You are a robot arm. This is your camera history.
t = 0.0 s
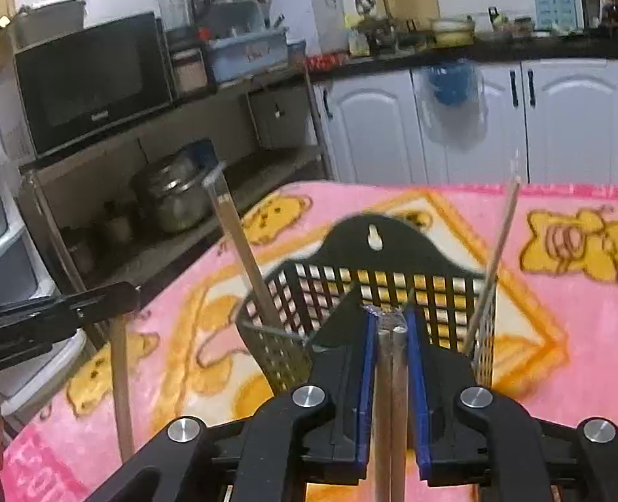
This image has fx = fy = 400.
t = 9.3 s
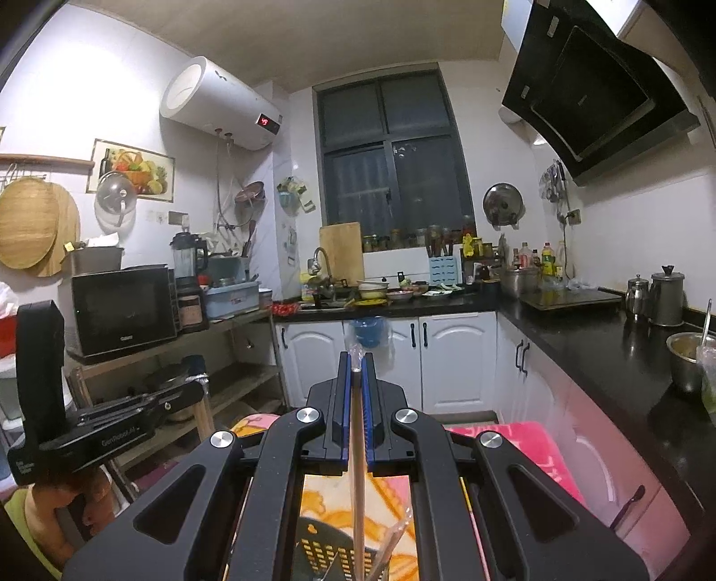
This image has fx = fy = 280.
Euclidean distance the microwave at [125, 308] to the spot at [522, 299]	153.2 cm.
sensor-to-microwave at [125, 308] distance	67.9 cm.
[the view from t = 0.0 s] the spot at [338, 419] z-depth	7.9 cm.
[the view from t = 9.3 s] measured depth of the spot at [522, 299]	103.1 cm.
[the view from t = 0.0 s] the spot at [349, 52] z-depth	190.5 cm.
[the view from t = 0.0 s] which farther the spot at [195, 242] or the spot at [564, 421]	The spot at [195, 242].
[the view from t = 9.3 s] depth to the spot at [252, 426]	65.6 cm.
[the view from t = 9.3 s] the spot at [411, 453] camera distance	6.5 cm.
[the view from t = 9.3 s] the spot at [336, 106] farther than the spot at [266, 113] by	57.3 cm.
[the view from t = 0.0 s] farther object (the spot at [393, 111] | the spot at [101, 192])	The spot at [393, 111].
